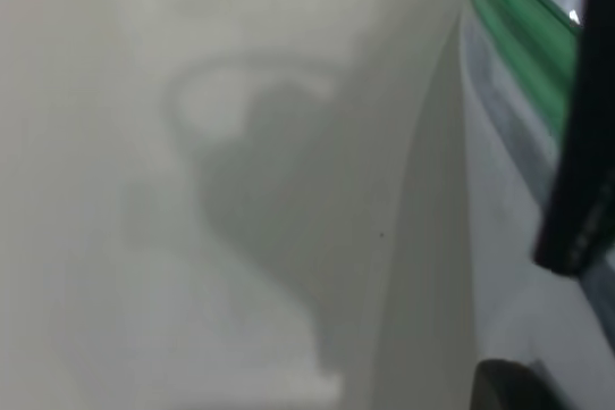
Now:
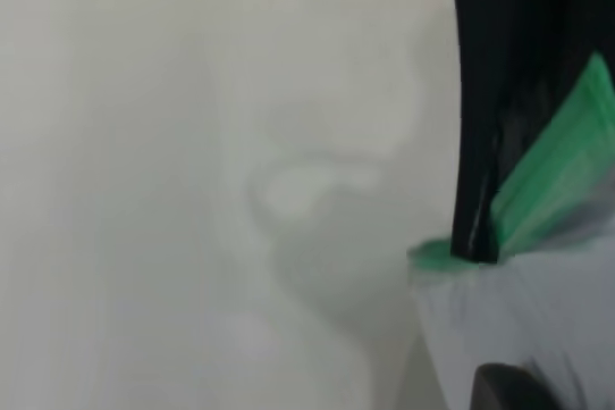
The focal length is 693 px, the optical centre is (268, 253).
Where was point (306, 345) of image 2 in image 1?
[161, 199]
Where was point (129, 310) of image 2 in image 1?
out of view
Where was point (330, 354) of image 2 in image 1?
[190, 211]
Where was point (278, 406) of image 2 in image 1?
[123, 271]
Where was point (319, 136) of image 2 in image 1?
out of view
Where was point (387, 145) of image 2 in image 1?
out of view
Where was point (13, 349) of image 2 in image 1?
out of view
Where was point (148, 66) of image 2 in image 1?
out of view
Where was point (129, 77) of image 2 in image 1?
out of view
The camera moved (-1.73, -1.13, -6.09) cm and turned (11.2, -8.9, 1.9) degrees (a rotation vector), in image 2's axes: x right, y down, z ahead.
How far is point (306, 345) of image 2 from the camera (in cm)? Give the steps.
In image 1: (161, 199)
Lens distortion: small
Corrected for the turn = (161, 199) rotated by (-11.2, 8.9, -1.9) degrees = (270, 337)
Disparity in x = 270 − 306 = -36 px
Pixels from centre = 270 − 268 = 2 px
Depth = (focal length × move right − pixels from centre × move ahead) / disparity = (693 × (-1.73) − 2 × (-6.09)) / (-36) = (-1198.89 − (-12.18)) / (-36) = -1186.71 / (-36) = 33.0 cm
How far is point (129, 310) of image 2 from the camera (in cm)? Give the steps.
In image 1: out of view, so can't triangulate
Depth ≈ 34.9 cm
